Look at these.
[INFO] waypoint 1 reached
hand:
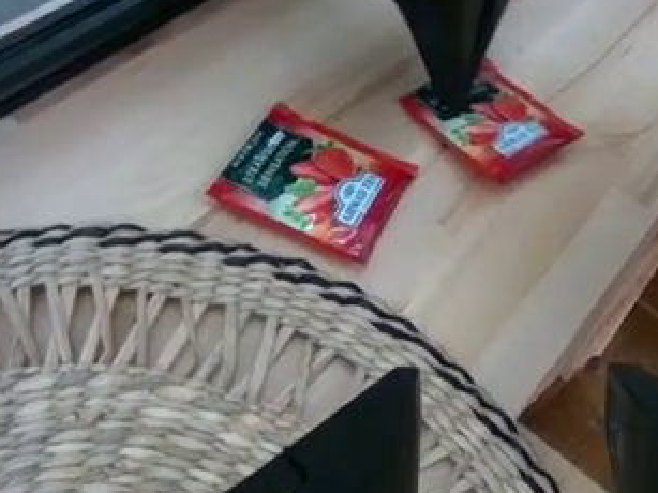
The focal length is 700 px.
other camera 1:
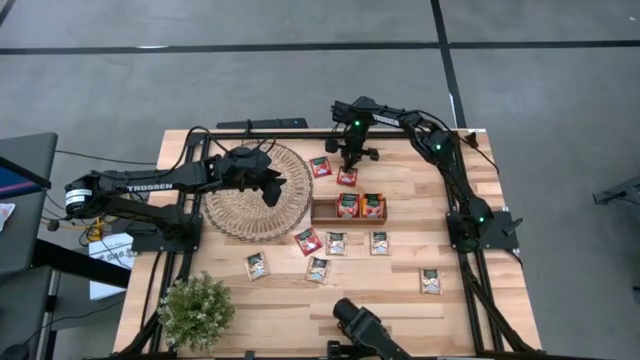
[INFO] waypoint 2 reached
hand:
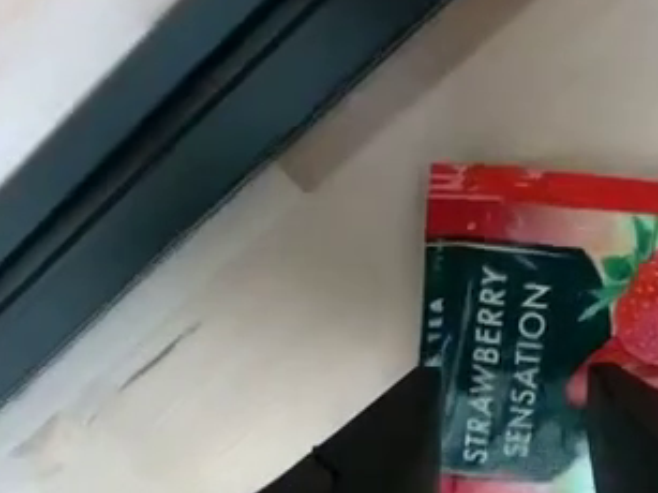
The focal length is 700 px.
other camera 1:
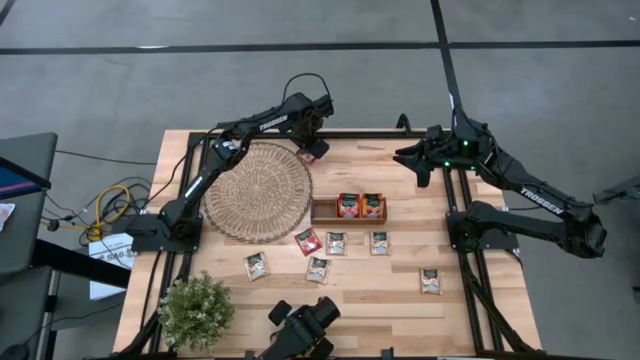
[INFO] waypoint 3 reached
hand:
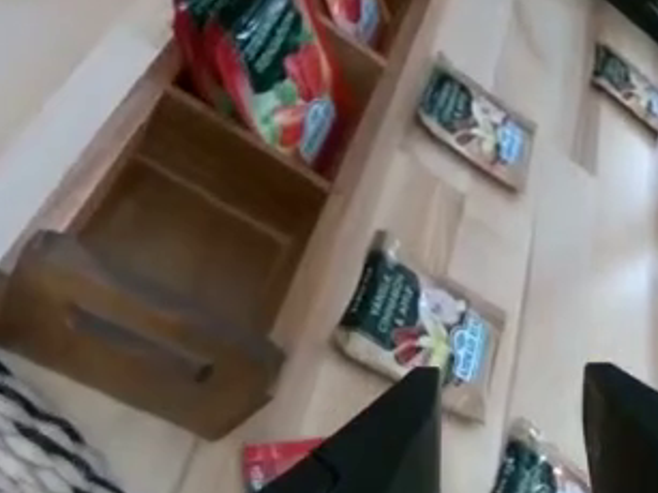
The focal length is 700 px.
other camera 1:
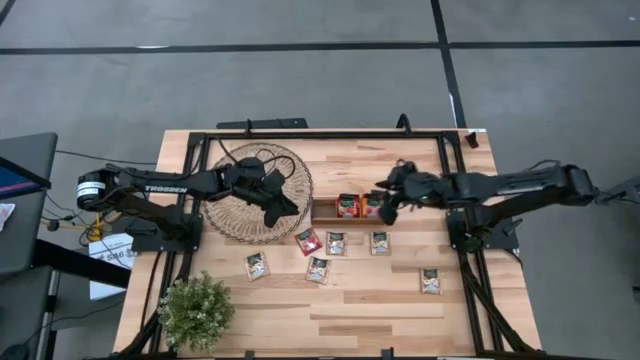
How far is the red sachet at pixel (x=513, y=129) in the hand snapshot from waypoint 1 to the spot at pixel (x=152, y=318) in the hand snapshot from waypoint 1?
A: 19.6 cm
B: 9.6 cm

A

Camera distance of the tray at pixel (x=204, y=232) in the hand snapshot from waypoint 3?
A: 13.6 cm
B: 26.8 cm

B

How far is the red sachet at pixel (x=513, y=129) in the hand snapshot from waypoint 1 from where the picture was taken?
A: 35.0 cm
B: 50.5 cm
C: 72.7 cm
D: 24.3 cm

A

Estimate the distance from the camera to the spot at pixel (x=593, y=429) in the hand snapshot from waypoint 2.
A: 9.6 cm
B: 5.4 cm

A

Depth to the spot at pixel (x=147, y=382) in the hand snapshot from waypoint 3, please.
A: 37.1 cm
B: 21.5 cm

B

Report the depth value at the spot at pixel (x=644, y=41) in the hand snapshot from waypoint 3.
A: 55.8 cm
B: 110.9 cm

A

